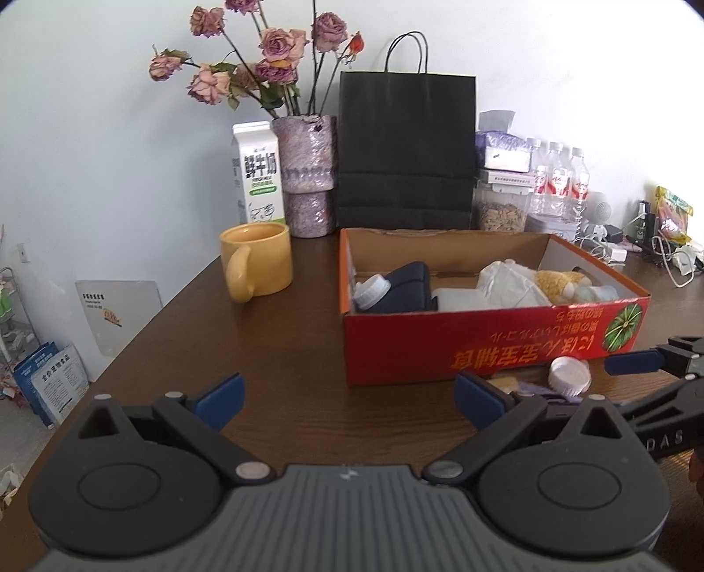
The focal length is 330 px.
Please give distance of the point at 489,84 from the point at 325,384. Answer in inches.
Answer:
Close to 27.1 in.
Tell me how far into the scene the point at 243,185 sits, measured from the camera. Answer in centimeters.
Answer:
Around 53.5 cm.
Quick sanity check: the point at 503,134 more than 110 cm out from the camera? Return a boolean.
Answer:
false
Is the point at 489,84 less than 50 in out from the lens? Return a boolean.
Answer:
true
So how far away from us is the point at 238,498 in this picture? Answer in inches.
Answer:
Roughly 1.9 in from the viewpoint.
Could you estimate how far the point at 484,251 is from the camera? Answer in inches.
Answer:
17.8 in, roughly.
